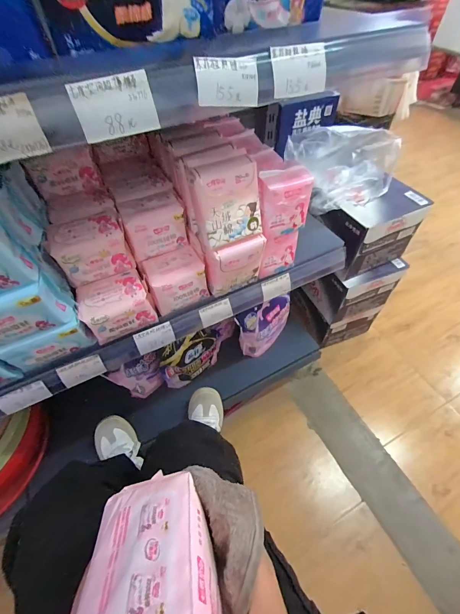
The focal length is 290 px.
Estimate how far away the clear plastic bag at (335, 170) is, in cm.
75.3
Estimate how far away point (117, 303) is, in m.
0.455
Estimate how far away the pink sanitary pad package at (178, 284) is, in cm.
52.6
